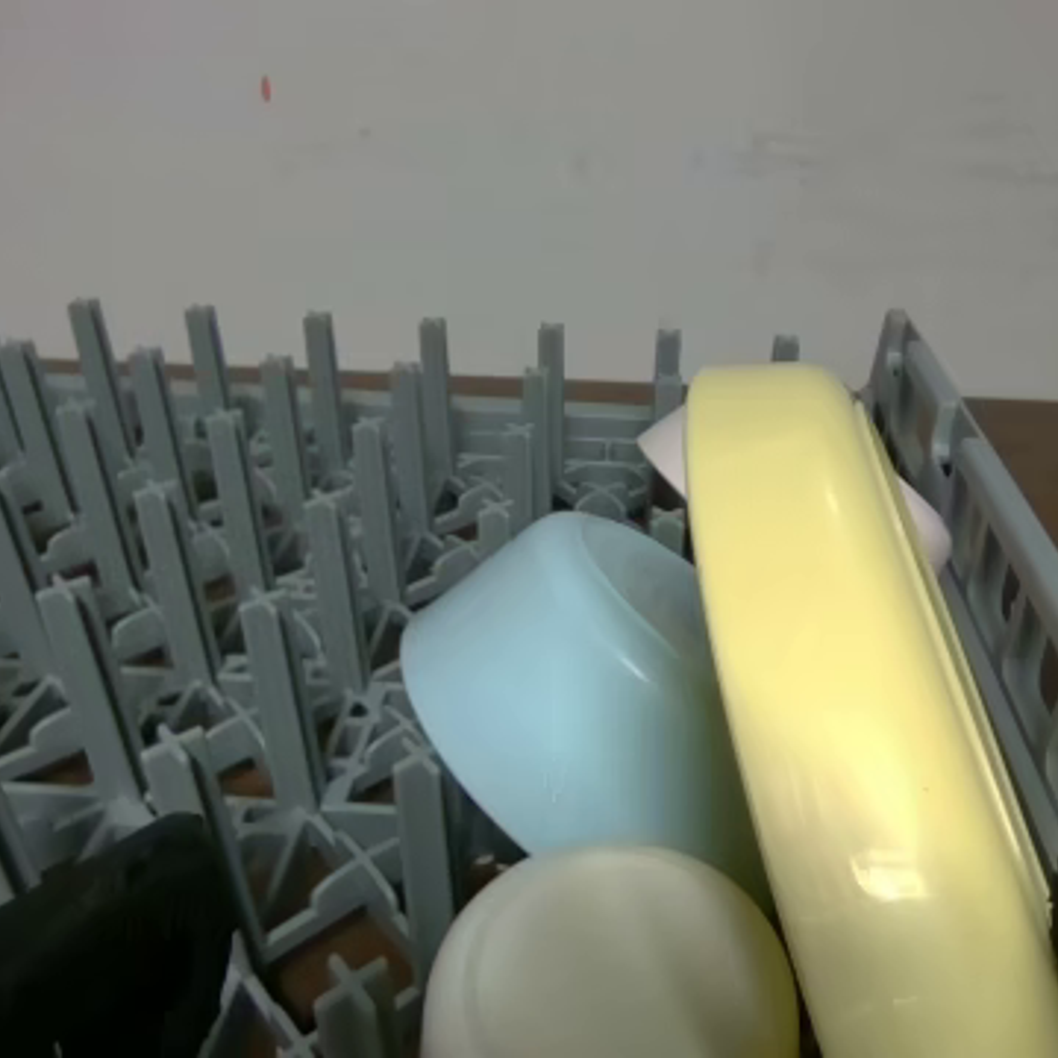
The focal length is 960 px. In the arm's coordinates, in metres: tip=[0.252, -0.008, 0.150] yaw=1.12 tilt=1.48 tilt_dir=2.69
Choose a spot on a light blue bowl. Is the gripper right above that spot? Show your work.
Light blue bowl: at (559, 656)
Spot straight below the gripper: below the picture
Offset right in the picture ≈ -0.014 m
Offset up in the picture ≈ 0.093 m
Picture right, in the arm's axes = (cos(yaw), sin(yaw)) = (cos(1.12), sin(1.12)) = (0.436, 0.900)
Picture up, in the arm's axes = (-sin(yaw), cos(yaw)) = (-0.900, 0.436)
Move = offset right × picture right + offset up × picture up = -0.014 × (0.436, 0.900) + 0.093 × (-0.900, 0.436) = (-0.090, 0.028) m
Goal = tip + move = (0.252, -0.008) + (-0.090, 0.028) = (0.162, 0.020) m
Distance to move = √((-0.090)² + 0.028²) = 0.094 m
Lined up (within 0.02 m)? 0.094 ≥ 0.02, so no
